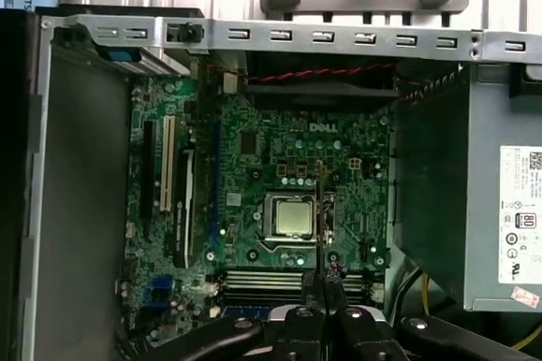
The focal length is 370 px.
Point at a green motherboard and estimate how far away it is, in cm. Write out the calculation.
Pixel: (248, 159)
Edge pixels: (127, 207), (385, 223)
Span in pixels = √((385 − 127)² + (223 − 207)²) = 258 px
Real span ≈ 24.1 cm
Distance from the camera = focal length × real span ÷ span in pixels = 370 × 24.1 ÷ 258 = 34.6 cm
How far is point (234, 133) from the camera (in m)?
0.348
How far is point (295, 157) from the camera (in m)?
0.348
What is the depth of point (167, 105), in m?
0.348
